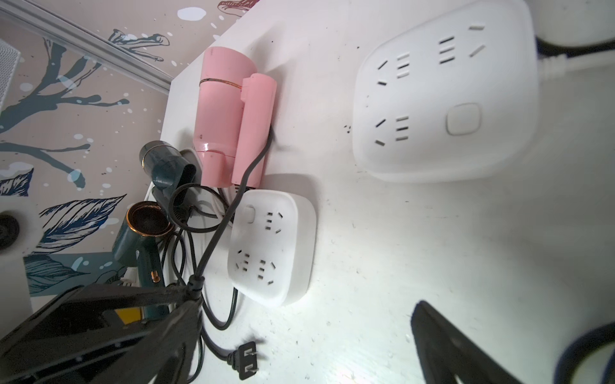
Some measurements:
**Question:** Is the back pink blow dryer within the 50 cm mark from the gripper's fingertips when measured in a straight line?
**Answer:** Yes

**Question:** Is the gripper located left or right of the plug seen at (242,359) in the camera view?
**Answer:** Right

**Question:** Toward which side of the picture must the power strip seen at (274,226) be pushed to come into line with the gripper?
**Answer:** Right

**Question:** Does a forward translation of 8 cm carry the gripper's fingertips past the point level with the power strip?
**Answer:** No

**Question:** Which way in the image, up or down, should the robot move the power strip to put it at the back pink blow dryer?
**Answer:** Up

